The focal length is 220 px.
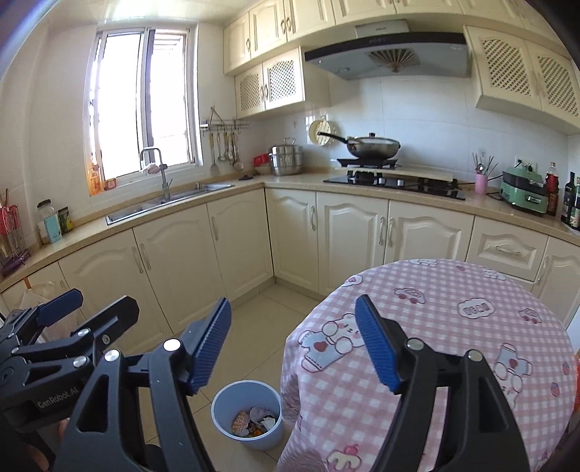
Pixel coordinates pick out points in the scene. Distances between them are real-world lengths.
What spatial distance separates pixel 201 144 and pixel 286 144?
0.685 m

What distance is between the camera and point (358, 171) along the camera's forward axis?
1228 millimetres

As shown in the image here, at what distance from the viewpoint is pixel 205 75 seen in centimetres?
137.0

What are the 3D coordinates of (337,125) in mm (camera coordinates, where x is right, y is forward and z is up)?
(343, 1511, 890)

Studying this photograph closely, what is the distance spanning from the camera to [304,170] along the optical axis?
1789mm

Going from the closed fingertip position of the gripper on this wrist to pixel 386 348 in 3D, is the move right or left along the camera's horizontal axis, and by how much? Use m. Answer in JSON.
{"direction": "right", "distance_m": 0.038}

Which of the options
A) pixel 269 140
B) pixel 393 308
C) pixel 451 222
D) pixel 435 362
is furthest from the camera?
pixel 269 140

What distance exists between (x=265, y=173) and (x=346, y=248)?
1080 millimetres

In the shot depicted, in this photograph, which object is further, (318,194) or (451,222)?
(318,194)

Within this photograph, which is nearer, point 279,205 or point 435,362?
point 435,362

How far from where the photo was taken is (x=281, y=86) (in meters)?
1.335

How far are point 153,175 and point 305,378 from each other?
1605 mm

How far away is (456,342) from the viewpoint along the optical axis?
0.840 ft

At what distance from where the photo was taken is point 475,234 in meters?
0.699

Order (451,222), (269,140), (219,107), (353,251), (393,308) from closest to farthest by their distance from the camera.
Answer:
(393,308)
(451,222)
(353,251)
(219,107)
(269,140)

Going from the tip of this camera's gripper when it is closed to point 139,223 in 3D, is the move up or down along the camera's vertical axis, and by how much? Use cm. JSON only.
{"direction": "up", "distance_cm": 12.9}

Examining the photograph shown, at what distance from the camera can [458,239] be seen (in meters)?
0.761

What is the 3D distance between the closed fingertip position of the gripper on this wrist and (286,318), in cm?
129.9

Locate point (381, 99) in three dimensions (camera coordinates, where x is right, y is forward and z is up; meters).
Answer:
(0.611, 1.215, 0.983)

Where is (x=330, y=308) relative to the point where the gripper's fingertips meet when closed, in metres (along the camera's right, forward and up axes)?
(0.067, 0.252, -0.079)

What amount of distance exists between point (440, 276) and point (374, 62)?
1.258 meters

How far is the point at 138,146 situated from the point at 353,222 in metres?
1.590

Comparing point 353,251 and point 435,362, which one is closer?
point 435,362

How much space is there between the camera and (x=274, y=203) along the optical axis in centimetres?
141.5

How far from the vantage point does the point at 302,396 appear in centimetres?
23.1

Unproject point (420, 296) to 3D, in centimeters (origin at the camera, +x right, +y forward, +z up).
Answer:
(25.2, 37.9, -10.5)

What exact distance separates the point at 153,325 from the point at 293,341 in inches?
40.92
